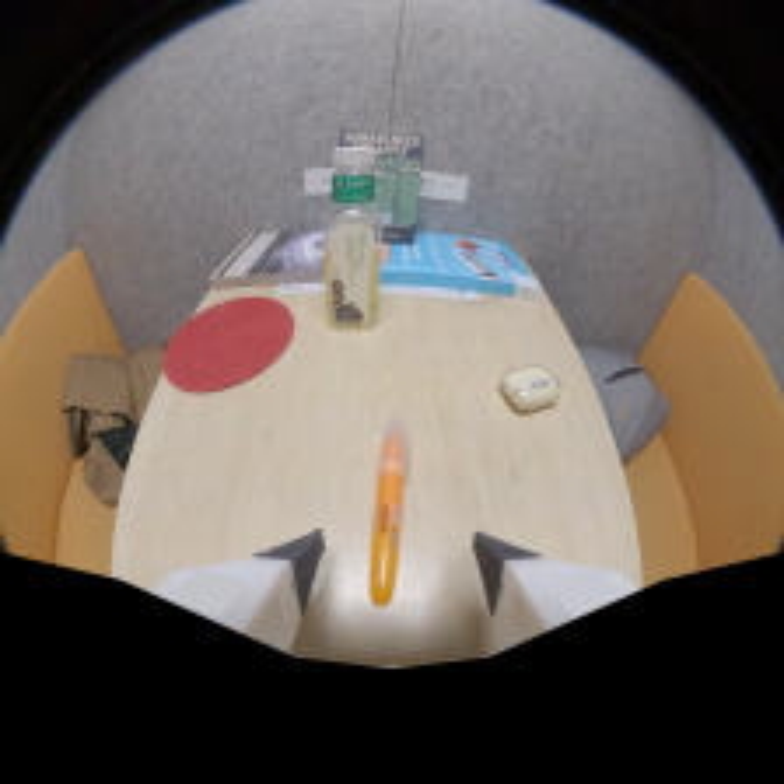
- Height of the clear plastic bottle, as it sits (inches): 7.6
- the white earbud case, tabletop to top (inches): 1.0
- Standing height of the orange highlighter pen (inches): 0.9
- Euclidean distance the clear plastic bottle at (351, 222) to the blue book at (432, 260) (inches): 8.4
